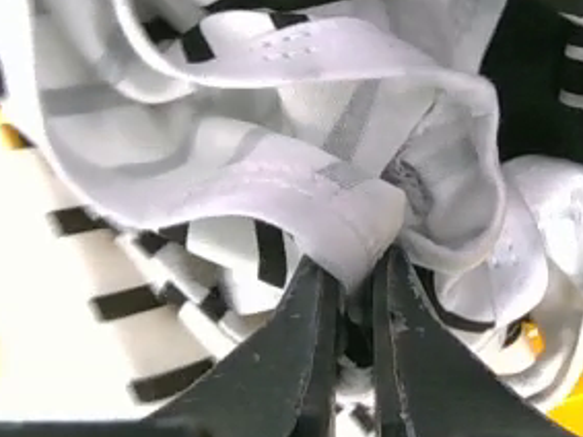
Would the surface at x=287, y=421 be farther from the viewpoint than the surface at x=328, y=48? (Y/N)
N
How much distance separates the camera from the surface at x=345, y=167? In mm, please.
136 millimeters
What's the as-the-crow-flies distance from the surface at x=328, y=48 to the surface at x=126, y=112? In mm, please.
36 millimeters
